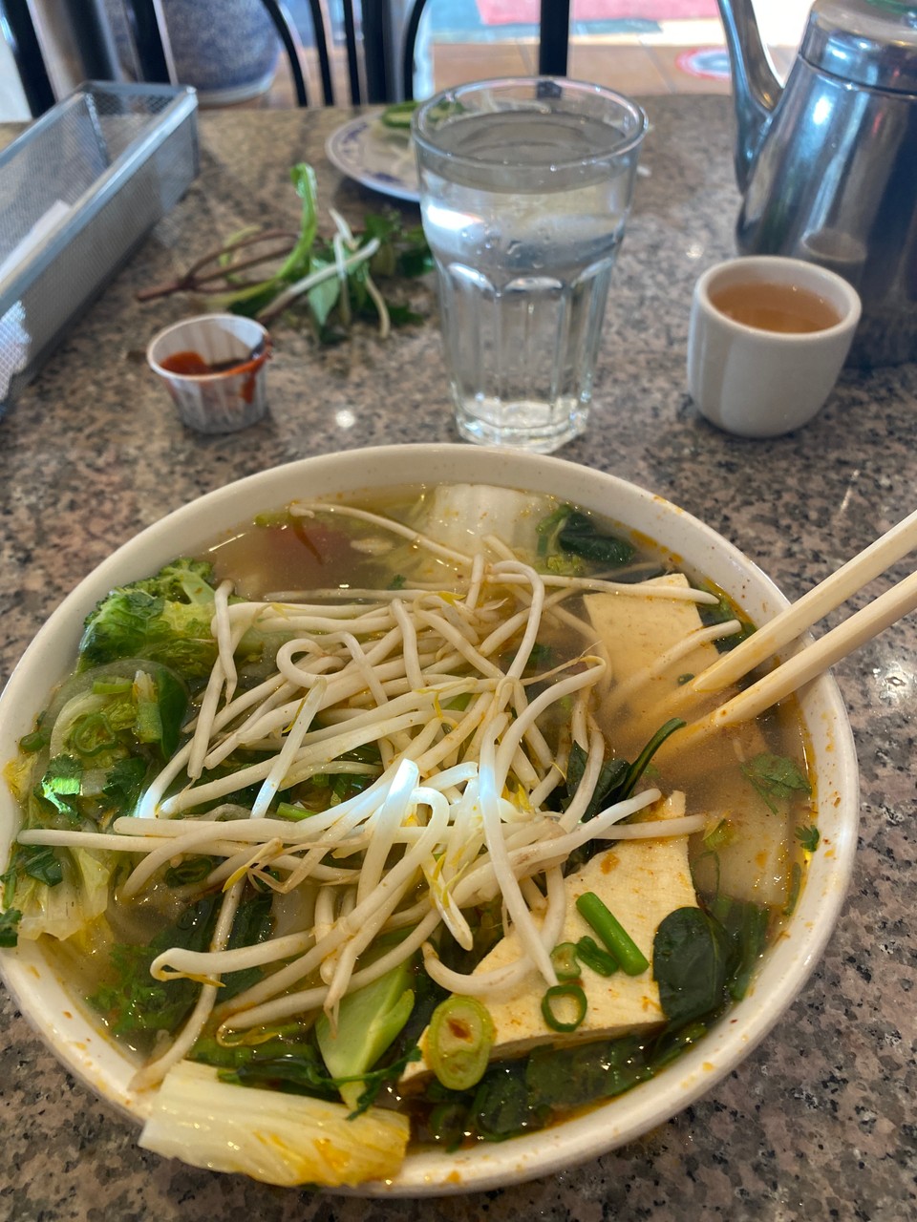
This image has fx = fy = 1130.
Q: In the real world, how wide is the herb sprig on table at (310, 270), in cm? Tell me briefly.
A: Somewhere near 8.2 centimeters.
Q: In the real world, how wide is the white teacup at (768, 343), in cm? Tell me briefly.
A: Somewhere near 7.1 centimeters.
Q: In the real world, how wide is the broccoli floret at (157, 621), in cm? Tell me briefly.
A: Somewhere near 4.1 centimeters.
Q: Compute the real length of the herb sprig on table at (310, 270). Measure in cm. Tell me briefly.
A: I'd guess 13.5 centimeters.
